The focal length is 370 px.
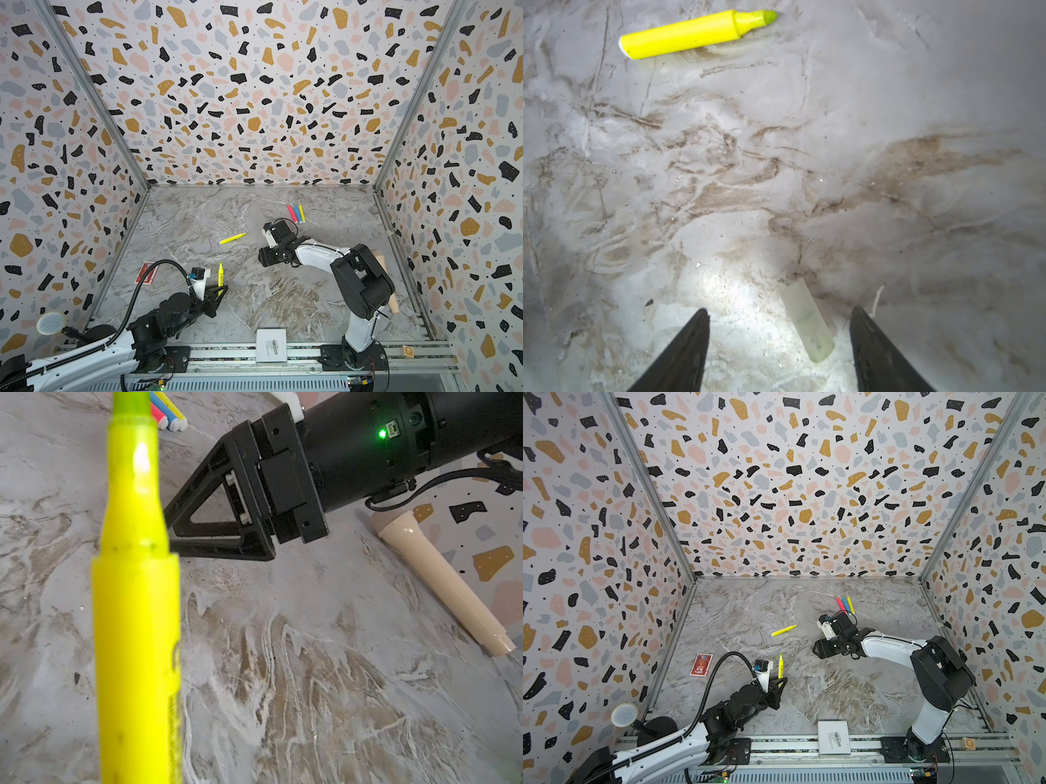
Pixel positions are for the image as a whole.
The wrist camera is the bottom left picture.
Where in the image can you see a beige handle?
(442, 579)

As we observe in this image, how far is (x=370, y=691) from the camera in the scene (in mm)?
370

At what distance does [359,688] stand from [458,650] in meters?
0.229

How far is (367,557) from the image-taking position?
0.557 meters

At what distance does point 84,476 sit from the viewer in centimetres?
30.3

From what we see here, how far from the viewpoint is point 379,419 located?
0.710ft

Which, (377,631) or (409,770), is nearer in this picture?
(409,770)

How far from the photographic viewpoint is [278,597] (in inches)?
14.70

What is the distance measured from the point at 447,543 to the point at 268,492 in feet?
1.979

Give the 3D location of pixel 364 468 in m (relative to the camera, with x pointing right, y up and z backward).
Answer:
(0.049, 0.058, -0.223)

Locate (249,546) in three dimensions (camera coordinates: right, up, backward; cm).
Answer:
(-0.8, 2.1, -21.6)

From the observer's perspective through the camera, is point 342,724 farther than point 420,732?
No

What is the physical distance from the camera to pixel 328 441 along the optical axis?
219 millimetres

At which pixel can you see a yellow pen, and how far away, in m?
(138, 632), 0.054 m

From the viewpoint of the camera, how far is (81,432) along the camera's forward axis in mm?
339

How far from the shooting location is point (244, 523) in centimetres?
21.5

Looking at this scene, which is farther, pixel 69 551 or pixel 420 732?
pixel 420 732

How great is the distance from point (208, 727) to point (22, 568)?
0.505 feet

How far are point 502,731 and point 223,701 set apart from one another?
352 mm
